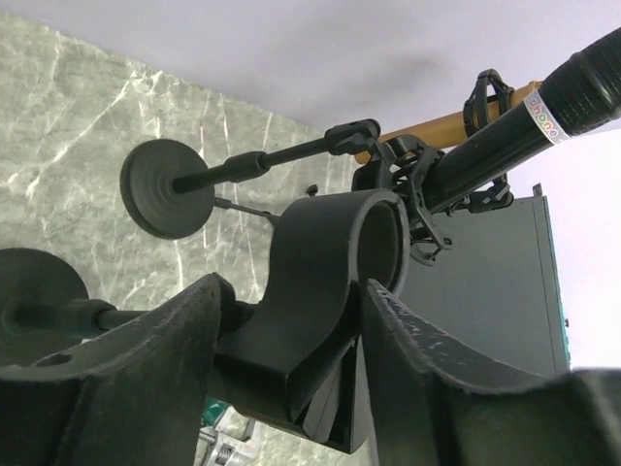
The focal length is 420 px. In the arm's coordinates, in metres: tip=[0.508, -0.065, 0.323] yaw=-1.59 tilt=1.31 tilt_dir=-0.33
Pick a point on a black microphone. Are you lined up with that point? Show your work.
Black microphone: at (612, 75)
Spot straight below the gripper: (290, 284)
Error right in the picture ≈ 0.142 m
Error up in the picture ≈ 0.122 m
Picture right, in the arm's axes = (cos(yaw), sin(yaw)) = (cos(-1.59), sin(-1.59)) = (-0.019, -1.000)
Picture up, in the arm's axes = (-sin(yaw), cos(yaw)) = (1.000, -0.019)
Move = error right × picture right + error up × picture up = 0.142 × (-0.019, -1.000) + 0.122 × (1.000, -0.019) = (0.119, -0.144) m
Goal = tip + move = (0.508, -0.065) + (0.119, -0.144) = (0.627, -0.209) m
Distance to move = √(0.119² + (-0.144)²) = 0.187 m
Lined up (within 0.02 m)? 0.187 ≥ 0.02, so no
